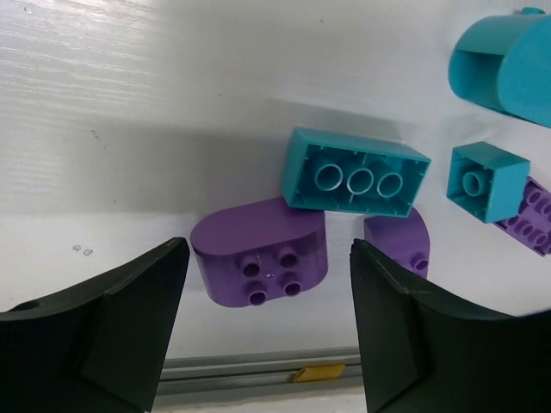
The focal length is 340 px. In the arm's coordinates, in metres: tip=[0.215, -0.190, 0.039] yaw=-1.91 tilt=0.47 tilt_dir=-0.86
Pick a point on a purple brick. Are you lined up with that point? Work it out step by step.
Purple brick: pixel (261, 251)
Going straight down, the gripper lands at: (261, 247)
Offset right in the image ≈ -0.002 m
Offset up in the image ≈ 0.002 m
Image right, in the arm's axes = (cos(yaw), sin(yaw)) = (cos(-1.91), sin(-1.91)) = (-0.333, -0.943)
Image up, in the arm's axes = (-sin(yaw), cos(yaw)) = (0.943, -0.333)
Move = offset right · image right + offset up · image up = -0.002 · (-0.333, -0.943) + 0.002 · (0.943, -0.333) = (0.003, 0.001) m
Target = tip + move = (0.215, -0.190) + (0.003, 0.001) = (0.218, -0.189) m
Distance to move = √(0.003² + 0.001²) = 0.003 m
Lined up (within 0.02 m)? 0.003 < 0.02, so yes
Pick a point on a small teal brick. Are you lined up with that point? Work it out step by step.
Small teal brick: pixel (339, 172)
Going straight down, the gripper lands at: (261, 247)
Offset right in the image ≈ 0.037 m
Offset up in the image ≈ 0.029 m
Image right, in the arm's axes = (cos(yaw), sin(yaw)) = (cos(-1.91), sin(-1.91)) = (-0.333, -0.943)
Image up, in the arm's axes = (-sin(yaw), cos(yaw)) = (0.943, -0.333)
Move = offset right · image right + offset up · image up = 0.037 · (-0.333, -0.943) + 0.029 · (0.943, -0.333) = (0.015, -0.045) m
Target = tip + move = (0.215, -0.190) + (0.015, -0.045) = (0.230, -0.235) m
Distance to move = √(0.015² + (-0.045)²) = 0.047 m
Lined up (within 0.02 m)? 0.047 ≥ 0.02, so no
